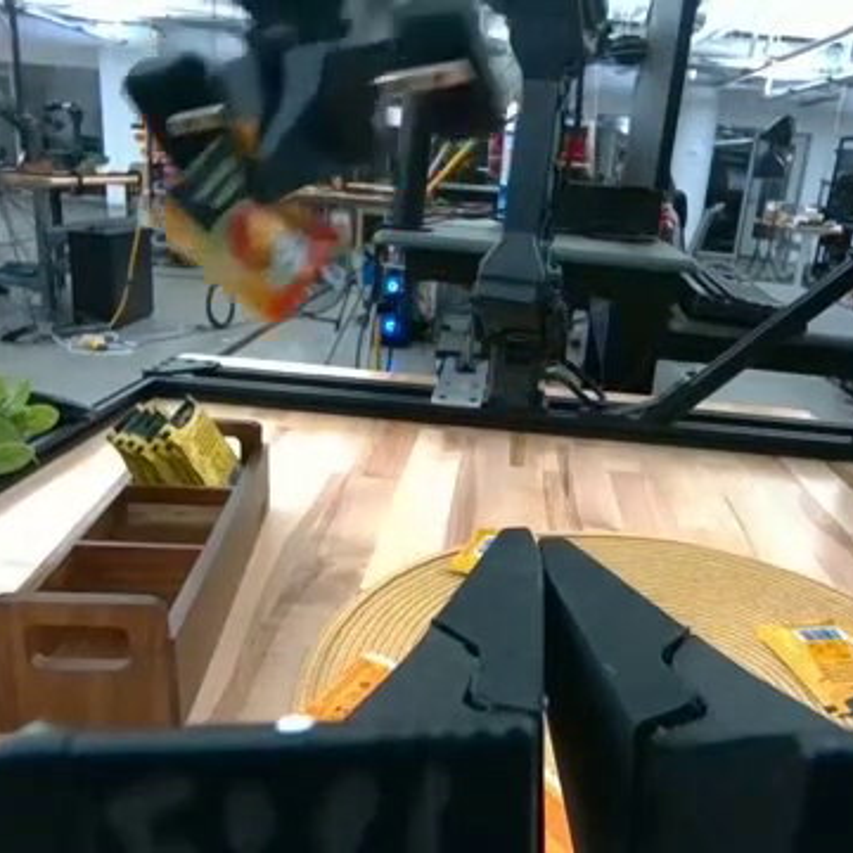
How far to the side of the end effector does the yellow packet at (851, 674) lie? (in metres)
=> Right 0.146 metres
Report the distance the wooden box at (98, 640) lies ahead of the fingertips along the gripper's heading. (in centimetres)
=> 17.5 centimetres
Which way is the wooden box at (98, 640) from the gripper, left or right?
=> Left
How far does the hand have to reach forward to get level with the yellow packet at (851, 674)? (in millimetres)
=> 168 millimetres
